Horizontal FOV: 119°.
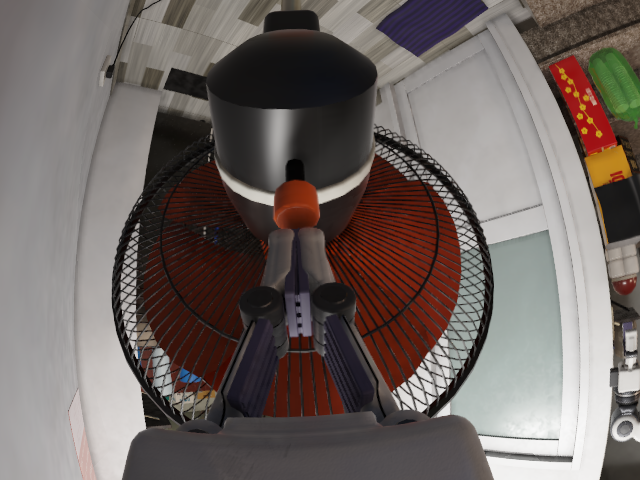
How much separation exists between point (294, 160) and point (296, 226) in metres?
0.038

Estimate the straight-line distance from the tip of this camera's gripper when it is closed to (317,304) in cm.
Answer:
4.0

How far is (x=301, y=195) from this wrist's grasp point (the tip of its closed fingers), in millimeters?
32

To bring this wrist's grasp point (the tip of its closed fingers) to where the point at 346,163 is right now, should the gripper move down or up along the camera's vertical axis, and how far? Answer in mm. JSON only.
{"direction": "up", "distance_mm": 57}

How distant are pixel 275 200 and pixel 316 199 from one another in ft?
0.064

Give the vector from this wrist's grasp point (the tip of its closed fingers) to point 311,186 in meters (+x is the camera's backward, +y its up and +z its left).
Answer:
(-0.011, 0.038, -0.006)

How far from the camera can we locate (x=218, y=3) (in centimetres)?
93.5

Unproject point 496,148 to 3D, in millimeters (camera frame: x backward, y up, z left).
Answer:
(-1071, 369, -712)

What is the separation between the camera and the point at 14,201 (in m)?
0.293

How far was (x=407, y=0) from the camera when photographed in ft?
3.180

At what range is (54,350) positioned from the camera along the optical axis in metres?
0.564

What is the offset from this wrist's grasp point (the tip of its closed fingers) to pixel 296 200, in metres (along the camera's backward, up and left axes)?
(-0.001, 0.030, 0.001)

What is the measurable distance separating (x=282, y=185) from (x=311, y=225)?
24 millimetres

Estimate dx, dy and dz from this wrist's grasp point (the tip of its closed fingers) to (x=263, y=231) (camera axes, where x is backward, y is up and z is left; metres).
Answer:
(-0.090, 0.018, 0.032)

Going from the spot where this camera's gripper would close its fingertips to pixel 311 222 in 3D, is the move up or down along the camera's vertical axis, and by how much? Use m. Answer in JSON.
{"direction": "up", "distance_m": 0.020}

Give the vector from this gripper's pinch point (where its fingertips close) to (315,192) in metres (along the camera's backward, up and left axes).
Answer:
(-0.011, 0.035, -0.008)

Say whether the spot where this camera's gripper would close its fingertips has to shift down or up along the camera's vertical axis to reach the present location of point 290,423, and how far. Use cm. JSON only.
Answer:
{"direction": "down", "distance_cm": 2.5}

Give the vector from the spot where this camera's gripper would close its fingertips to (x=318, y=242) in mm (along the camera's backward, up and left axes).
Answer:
(5, 11, -9)

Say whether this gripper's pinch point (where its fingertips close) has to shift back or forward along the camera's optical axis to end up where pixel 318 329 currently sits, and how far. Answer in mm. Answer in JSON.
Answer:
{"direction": "back", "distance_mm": 34}

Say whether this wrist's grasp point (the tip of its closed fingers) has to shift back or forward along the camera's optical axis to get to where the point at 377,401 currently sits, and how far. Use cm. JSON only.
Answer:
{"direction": "back", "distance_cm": 6.2}
